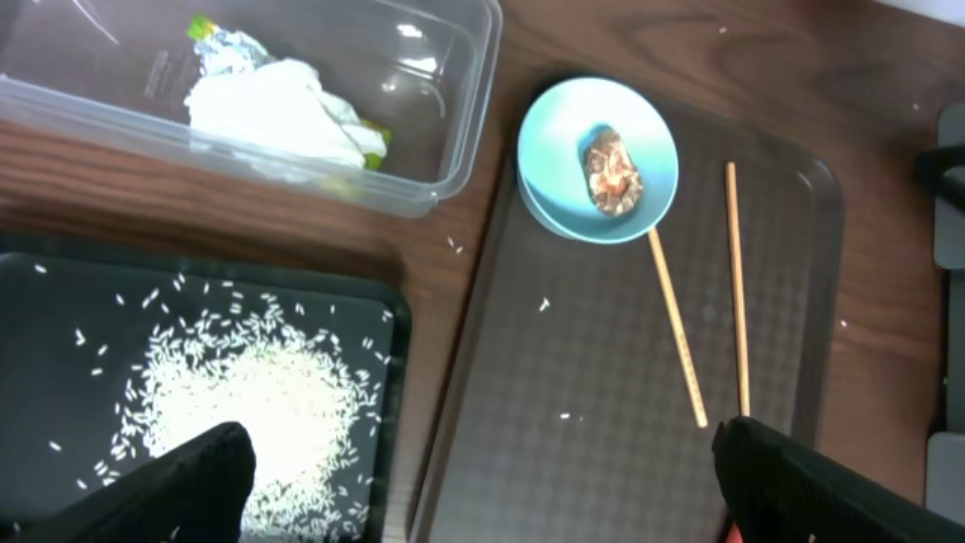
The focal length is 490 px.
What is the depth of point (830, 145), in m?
0.451
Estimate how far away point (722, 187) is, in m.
0.418
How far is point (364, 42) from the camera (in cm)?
36.4
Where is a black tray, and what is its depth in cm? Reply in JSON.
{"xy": [570, 460], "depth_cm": 35.8}
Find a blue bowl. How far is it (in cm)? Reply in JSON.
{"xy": [588, 104], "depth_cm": 37.5}
